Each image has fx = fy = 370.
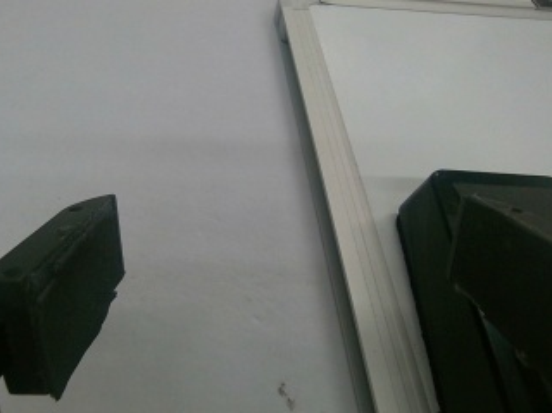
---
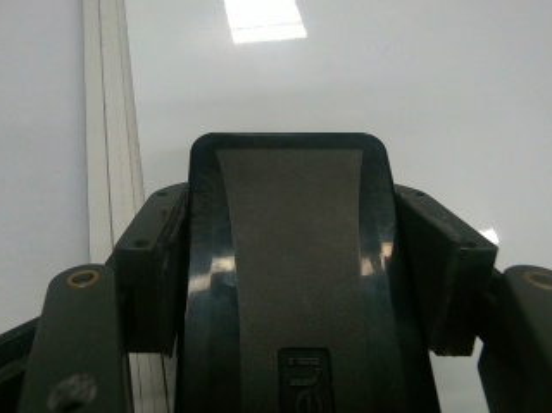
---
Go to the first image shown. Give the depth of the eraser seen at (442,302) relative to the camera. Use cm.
10.7 cm

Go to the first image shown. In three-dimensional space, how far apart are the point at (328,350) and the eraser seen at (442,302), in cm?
3.7 cm

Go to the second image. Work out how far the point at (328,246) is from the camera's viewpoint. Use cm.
8.4 cm

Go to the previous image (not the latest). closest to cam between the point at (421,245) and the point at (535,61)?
The point at (421,245)

